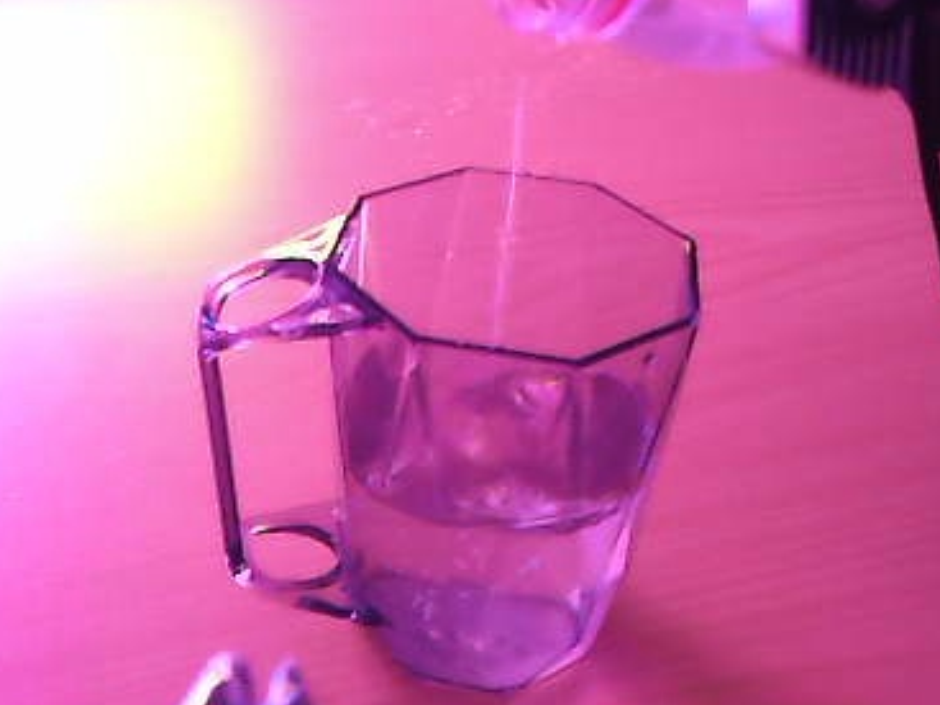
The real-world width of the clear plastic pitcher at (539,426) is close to 97 mm.
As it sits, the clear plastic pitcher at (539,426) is 103 mm tall.
